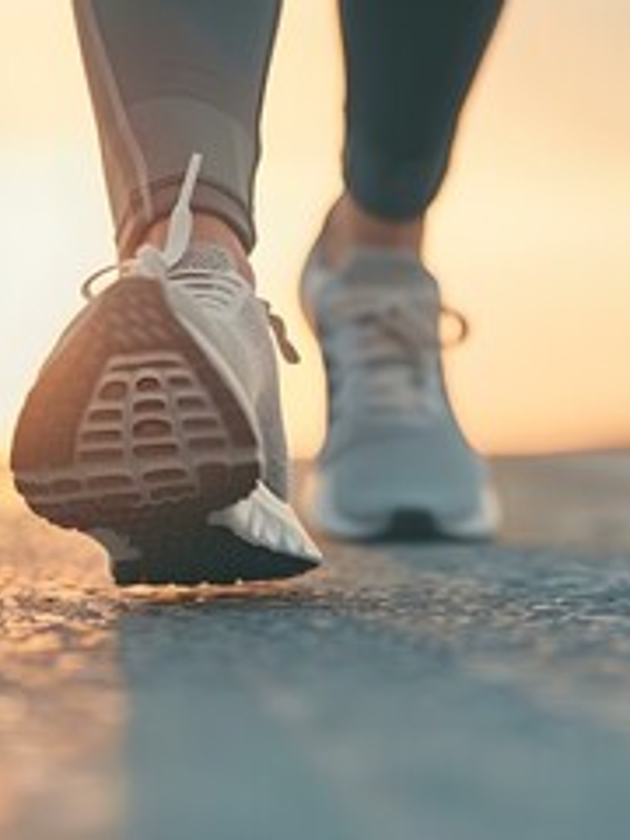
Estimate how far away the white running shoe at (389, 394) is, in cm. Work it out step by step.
Edges: (392, 251), (408, 538)
Actual span across the view ≈ 34.6 cm
Span in pixels = √((408 − 392)² + (538 − 251)²) = 287 px
Focal length ≈ 2890 px
Depth = focal length × actual span ÷ span in pixels = 2890 × 34.6 ÷ 287 = 348.4 cm
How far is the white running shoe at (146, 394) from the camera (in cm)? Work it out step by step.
Edges: (196, 152), (196, 583)
Actual span across the view ≈ 30.4 cm
Span in pixels = 583 − 152 = 431 px
Depth = focal length × actual span ÷ span in pixels = 2890 × 30.4 ÷ 431 = 203.8 cm
